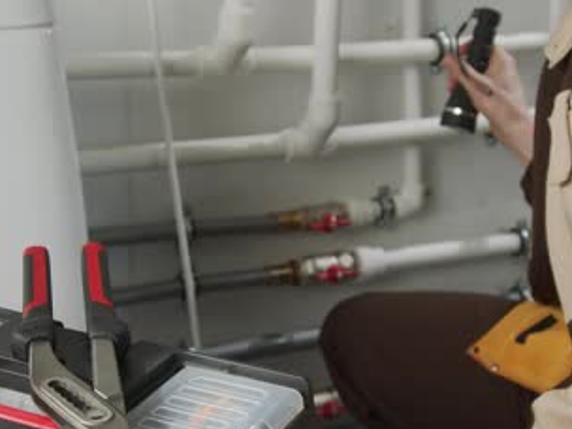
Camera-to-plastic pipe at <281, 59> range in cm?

228 centimetres

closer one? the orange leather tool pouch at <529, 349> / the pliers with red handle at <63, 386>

The pliers with red handle

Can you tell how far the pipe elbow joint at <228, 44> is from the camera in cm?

219 centimetres

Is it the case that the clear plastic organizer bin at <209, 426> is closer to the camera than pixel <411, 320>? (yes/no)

Yes

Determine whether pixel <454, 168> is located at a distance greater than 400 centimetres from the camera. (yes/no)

No

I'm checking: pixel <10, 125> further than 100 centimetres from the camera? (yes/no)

Yes

